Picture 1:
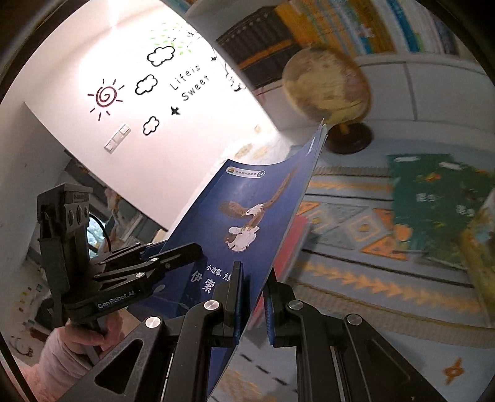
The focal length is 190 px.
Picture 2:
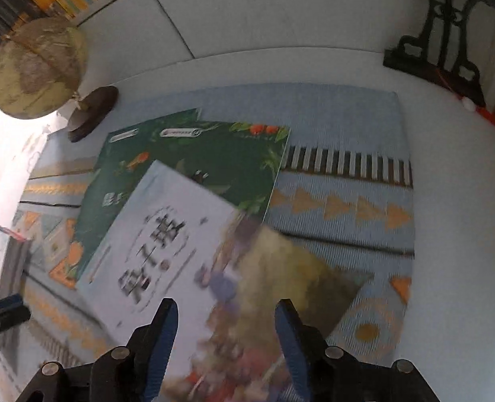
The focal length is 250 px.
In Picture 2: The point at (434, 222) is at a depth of 16.7 centimeters.
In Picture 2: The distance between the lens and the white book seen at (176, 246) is 22.0 centimeters.
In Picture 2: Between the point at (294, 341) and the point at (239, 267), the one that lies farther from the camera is the point at (239, 267).
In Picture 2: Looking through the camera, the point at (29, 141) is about 54.5 centimeters away.
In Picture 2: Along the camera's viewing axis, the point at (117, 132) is 33.7 centimeters out.
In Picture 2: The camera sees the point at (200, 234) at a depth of 21.8 centimeters.
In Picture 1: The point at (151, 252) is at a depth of 19.3 centimeters.
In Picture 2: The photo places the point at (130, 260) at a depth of 22.8 centimeters.
